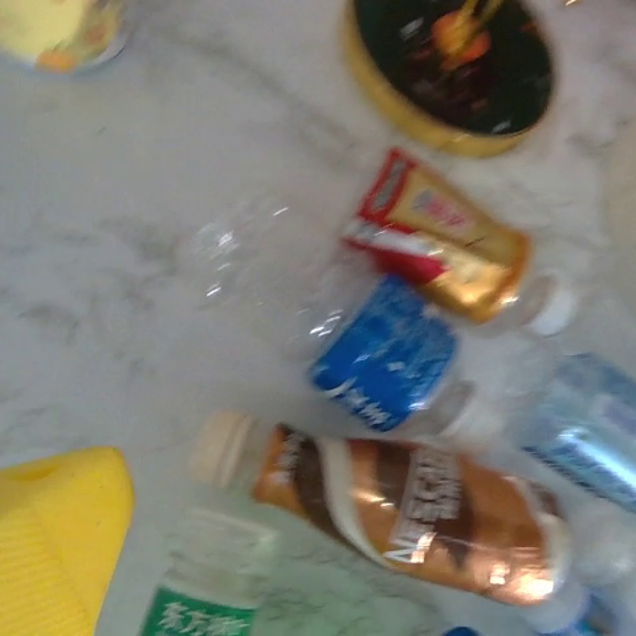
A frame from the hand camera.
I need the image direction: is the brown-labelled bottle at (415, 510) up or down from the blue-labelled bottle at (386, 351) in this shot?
down
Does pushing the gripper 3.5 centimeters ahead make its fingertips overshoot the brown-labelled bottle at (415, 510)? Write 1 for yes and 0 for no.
0
